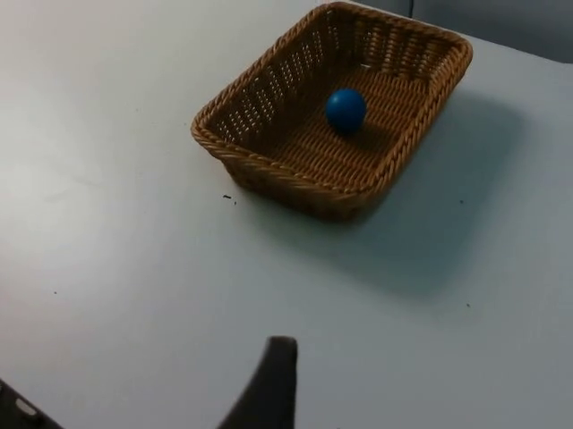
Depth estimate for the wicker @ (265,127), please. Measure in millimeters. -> Roughly 587 millimeters from the viewpoint.
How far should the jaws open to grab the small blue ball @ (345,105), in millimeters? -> About 41 millimeters.
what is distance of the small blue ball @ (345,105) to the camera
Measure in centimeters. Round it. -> Close to 56 centimeters.
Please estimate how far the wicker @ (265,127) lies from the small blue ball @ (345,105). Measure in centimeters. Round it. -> My estimate is 9 centimeters.
